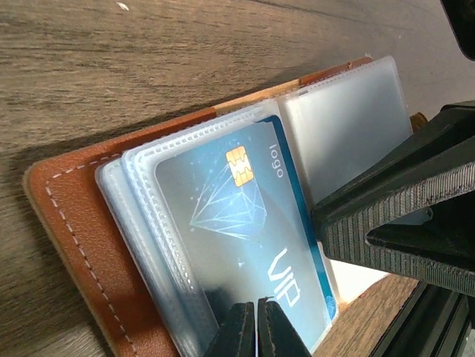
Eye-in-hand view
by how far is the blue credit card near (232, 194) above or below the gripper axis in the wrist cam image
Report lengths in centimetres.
3.2 cm up
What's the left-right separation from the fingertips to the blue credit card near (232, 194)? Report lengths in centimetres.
0.7 cm left
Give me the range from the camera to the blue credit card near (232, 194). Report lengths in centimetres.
approximately 9.8 cm
